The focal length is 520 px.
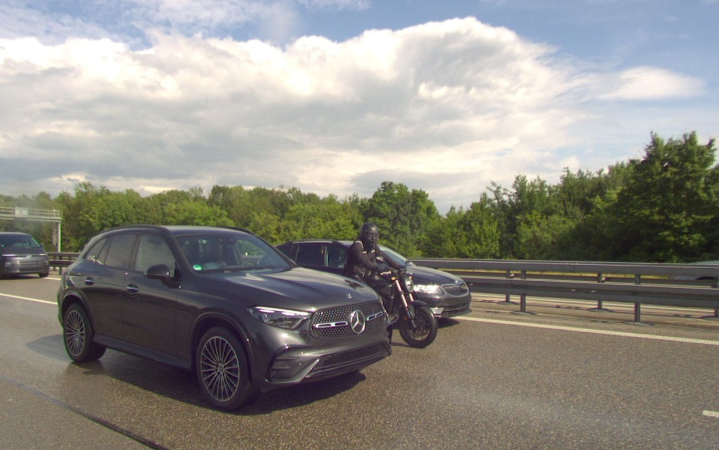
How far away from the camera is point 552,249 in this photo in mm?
36482

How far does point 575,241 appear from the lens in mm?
36916

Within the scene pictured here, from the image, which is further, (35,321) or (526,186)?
(526,186)

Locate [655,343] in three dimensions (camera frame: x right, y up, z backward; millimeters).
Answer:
(4164, -1626, -7756)

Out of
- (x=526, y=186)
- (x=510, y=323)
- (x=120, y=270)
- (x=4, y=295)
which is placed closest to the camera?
(x=120, y=270)

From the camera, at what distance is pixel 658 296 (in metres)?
9.17

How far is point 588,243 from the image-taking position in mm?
36979

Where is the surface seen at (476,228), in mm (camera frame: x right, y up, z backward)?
(12505, -446, -58003)

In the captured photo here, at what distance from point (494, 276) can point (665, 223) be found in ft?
76.5

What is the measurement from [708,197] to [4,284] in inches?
1351

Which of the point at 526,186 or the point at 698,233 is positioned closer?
the point at 698,233

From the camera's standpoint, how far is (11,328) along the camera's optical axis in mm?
8754

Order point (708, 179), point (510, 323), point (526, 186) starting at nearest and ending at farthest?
point (510, 323), point (708, 179), point (526, 186)

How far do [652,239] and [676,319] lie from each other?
995 inches

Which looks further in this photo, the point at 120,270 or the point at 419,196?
the point at 419,196

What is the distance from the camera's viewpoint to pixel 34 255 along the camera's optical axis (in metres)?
21.3

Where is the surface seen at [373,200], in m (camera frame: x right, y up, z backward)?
(1.85, 3.20, -70.83)

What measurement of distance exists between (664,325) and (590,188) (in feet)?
167

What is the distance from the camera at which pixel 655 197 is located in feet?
103

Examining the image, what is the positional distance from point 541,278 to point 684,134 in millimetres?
24769

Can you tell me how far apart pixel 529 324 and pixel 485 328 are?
886mm

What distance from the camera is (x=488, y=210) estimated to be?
6692cm

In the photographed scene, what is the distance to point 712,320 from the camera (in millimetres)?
10163
